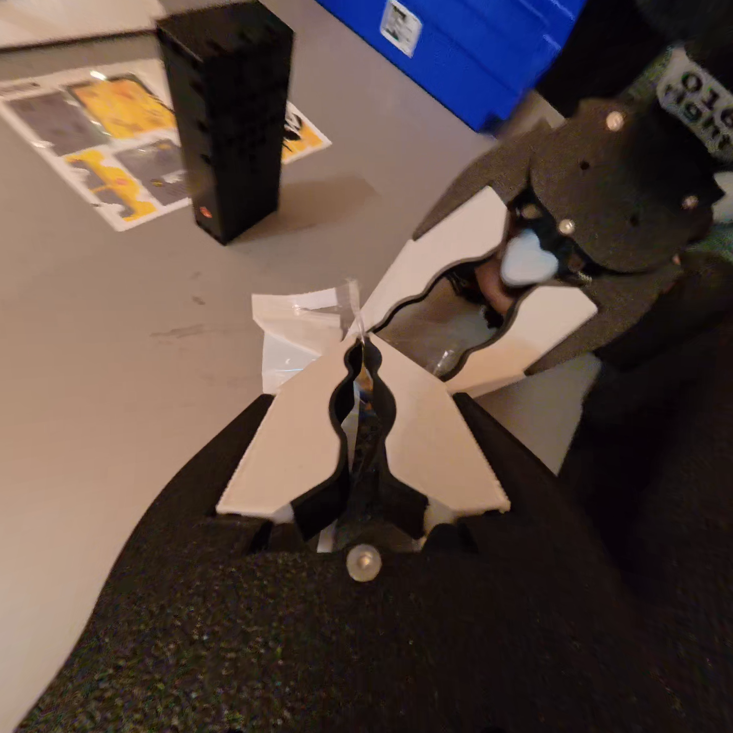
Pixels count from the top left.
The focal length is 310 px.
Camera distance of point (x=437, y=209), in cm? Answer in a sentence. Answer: From where the picture was taken, point (x=437, y=209) is about 14 cm away.
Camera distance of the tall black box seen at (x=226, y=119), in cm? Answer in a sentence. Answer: From where the picture was taken, the tall black box seen at (x=226, y=119) is about 14 cm away.
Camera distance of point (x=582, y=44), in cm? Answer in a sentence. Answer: From where the picture was taken, point (x=582, y=44) is about 59 cm away.
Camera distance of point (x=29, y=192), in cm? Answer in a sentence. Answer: From where the picture was taken, point (x=29, y=192) is about 18 cm away.
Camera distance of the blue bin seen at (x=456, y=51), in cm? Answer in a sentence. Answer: From where the picture was taken, the blue bin seen at (x=456, y=51) is about 32 cm away.
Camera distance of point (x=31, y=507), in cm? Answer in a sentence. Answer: From where the picture was taken, point (x=31, y=507) is about 14 cm away.
